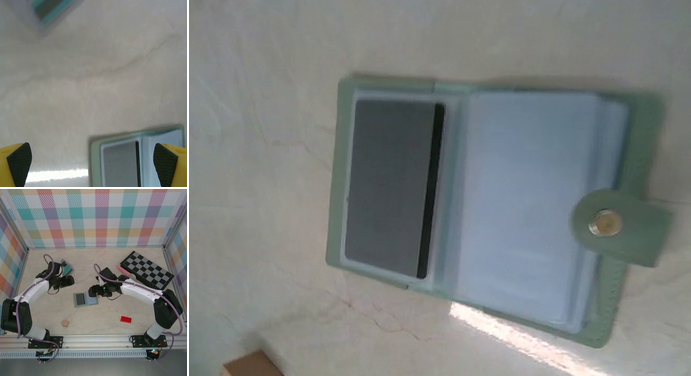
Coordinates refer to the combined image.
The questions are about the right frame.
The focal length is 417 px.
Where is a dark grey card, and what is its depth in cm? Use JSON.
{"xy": [391, 187], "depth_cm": 20.9}
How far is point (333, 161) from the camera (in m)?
0.240
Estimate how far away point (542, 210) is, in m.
0.172
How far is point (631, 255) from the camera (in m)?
0.145
